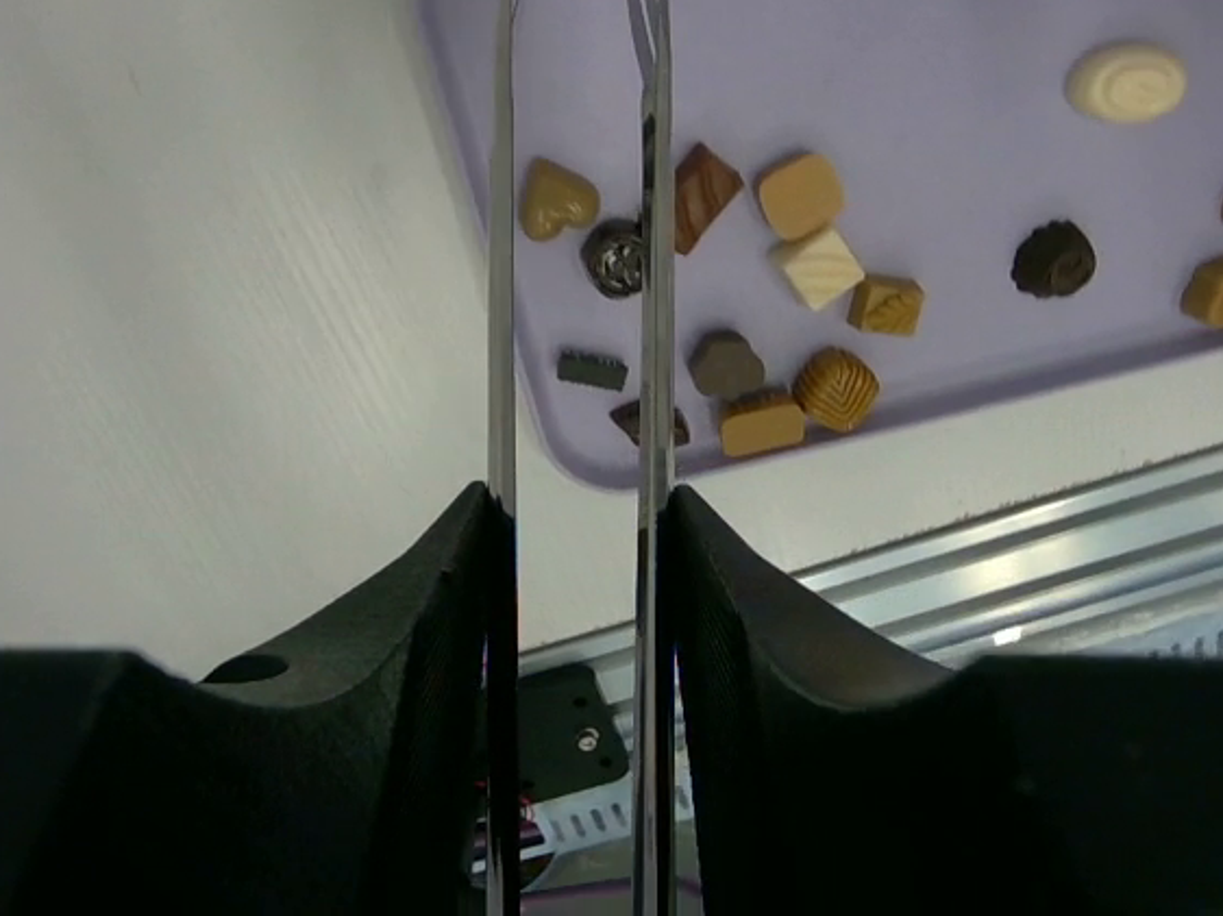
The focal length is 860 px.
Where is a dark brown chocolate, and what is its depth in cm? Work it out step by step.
Pixel: (1054, 264)
Edges: (1028, 237), (1079, 288)
Size in the image = √((1079 - 1028)² + (288 - 237)²) = 72 px
Real size ≈ 2.6 cm
Distance = focal length × real size / size in the image = 860 × 2.6 / 72 = 31.1 cm
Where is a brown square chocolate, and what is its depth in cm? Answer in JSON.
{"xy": [706, 181], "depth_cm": 29.4}
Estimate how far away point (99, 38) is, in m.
0.279
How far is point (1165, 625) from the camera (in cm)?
40.7
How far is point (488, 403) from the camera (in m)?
0.336
